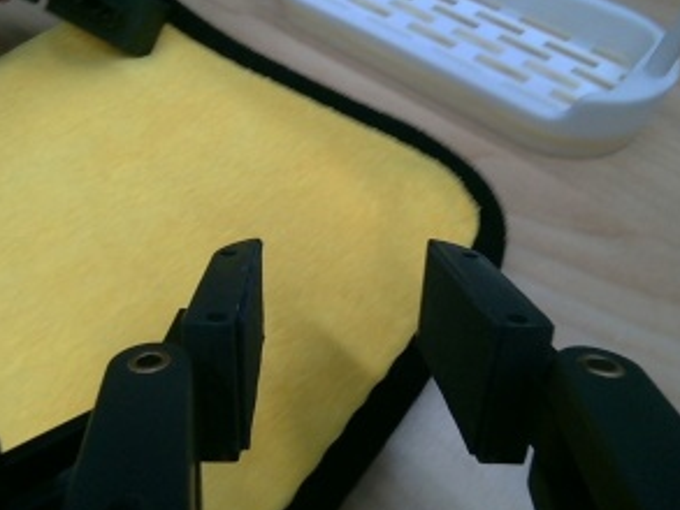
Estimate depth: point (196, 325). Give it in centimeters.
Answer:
7.1
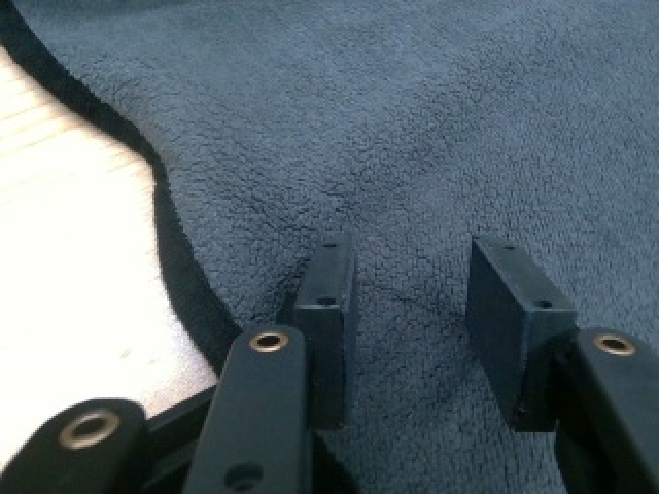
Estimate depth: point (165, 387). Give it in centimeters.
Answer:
10.5
